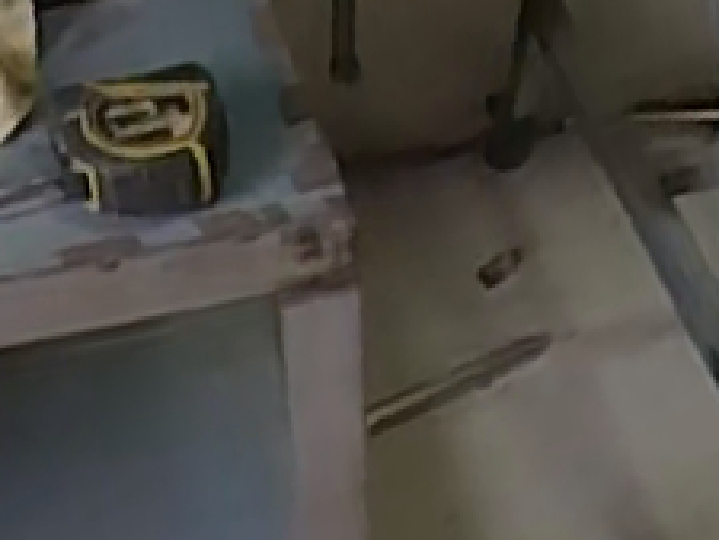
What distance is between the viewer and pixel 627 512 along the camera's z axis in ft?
4.662

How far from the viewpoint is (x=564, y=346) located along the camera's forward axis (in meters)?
1.545

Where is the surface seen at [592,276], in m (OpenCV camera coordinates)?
(0.205, 0.005, 1.586)

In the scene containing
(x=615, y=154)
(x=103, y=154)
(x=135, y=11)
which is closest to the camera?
(x=103, y=154)

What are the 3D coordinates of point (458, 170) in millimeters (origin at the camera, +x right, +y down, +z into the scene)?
(88, -89, 1600)

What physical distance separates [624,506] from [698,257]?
10.32 inches

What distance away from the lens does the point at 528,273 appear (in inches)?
62.13

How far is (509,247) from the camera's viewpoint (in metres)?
1.584

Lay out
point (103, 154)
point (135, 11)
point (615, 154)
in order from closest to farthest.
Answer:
point (103, 154)
point (135, 11)
point (615, 154)

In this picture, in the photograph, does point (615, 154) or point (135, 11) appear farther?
point (615, 154)

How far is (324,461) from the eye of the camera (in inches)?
36.63

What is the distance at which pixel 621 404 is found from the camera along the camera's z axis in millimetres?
1513

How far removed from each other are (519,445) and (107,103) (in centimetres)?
72.8

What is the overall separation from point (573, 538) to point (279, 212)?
2.001 feet

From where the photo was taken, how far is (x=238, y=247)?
2.729ft

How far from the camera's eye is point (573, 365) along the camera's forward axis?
5.026 feet

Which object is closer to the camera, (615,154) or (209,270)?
(209,270)

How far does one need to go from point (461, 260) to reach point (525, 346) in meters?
0.092

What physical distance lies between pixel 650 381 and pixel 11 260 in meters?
0.831

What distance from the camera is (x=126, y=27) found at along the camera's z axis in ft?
3.061

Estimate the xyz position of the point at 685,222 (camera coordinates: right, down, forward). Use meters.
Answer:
(0.227, -0.034, 1.263)

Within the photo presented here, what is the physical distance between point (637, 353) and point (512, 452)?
0.515 ft
